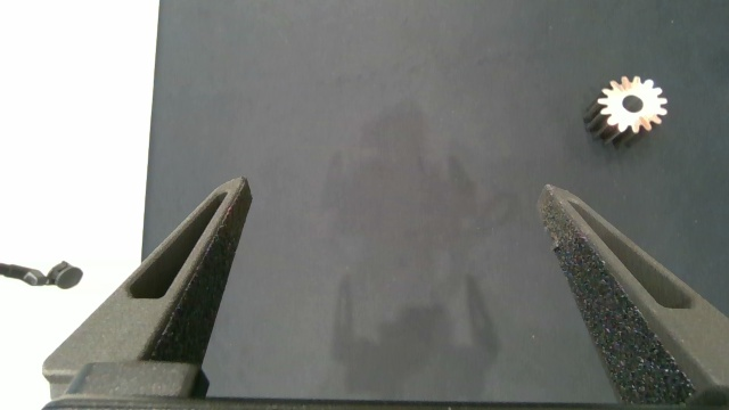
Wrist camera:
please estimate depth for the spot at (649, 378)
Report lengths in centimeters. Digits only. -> 7.5
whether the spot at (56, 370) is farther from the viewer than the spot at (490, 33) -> no
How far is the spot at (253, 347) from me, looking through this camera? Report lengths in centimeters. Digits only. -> 32.7
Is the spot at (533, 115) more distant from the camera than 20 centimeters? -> yes
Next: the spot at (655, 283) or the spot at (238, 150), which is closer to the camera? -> spot at (655, 283)
